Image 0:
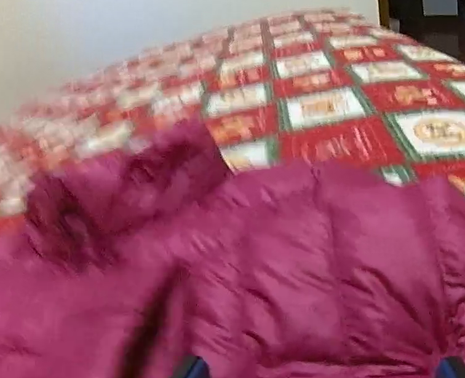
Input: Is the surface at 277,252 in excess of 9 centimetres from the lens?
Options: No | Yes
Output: Yes
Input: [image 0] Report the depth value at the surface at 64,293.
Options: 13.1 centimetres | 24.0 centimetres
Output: 24.0 centimetres
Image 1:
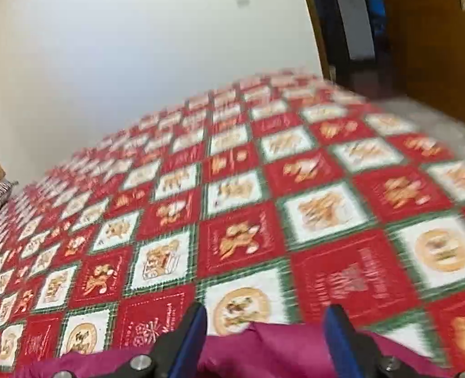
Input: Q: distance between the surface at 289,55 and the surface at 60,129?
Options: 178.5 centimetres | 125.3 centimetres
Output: 178.5 centimetres
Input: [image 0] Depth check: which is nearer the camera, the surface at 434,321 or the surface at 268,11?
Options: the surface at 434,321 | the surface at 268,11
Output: the surface at 434,321
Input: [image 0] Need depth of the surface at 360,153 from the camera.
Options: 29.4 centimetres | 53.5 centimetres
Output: 29.4 centimetres
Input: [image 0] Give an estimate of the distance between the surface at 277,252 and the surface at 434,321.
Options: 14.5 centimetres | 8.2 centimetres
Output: 8.2 centimetres
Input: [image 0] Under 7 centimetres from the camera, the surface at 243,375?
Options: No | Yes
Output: No
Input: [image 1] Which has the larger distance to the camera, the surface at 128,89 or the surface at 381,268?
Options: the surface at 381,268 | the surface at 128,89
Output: the surface at 128,89
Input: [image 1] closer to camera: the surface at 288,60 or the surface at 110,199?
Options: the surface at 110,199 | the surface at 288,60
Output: the surface at 110,199
